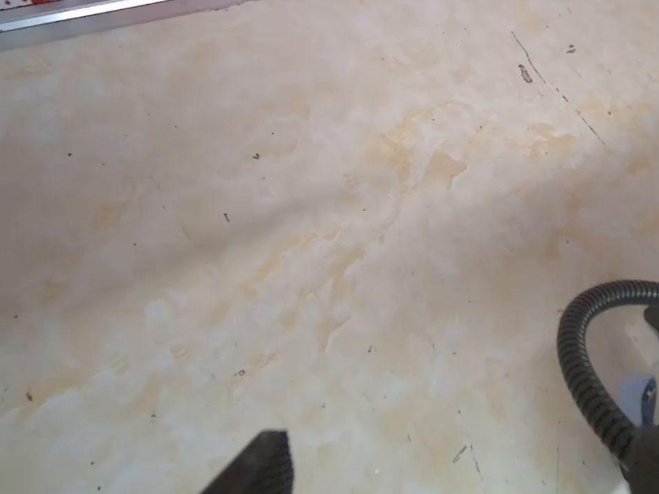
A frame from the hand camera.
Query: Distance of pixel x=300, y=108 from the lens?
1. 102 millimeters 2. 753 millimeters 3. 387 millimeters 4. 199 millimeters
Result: 3
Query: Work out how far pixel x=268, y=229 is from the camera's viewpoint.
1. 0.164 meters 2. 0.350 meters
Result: 2
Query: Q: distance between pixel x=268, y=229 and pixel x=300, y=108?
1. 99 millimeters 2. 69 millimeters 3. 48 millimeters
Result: 1
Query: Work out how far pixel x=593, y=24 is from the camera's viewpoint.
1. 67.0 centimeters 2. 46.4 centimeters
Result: 2
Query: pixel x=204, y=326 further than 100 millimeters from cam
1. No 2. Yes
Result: 2
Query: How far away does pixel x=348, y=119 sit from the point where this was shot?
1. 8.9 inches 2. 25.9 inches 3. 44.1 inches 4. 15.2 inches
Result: 4
